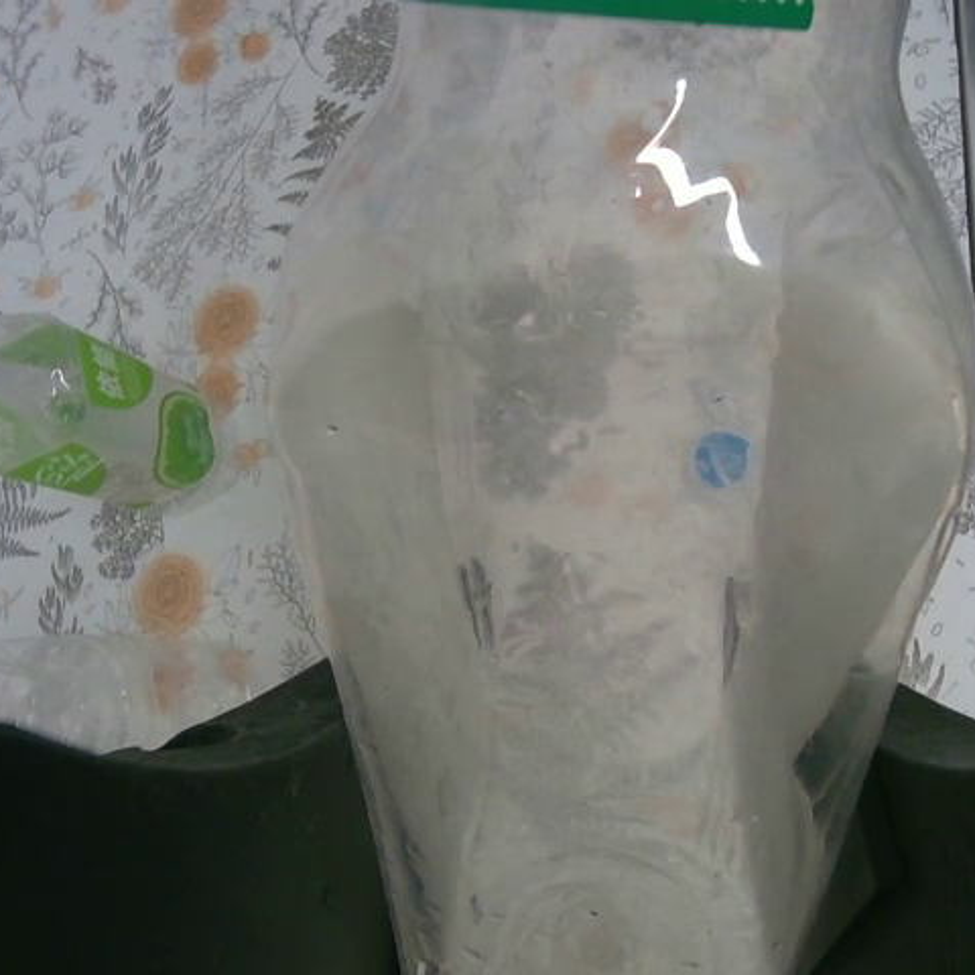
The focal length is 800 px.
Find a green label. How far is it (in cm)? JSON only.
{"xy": [185, 447], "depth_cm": 36.1}
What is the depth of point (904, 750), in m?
0.069
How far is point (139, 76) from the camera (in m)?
0.481
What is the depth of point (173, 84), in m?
0.473
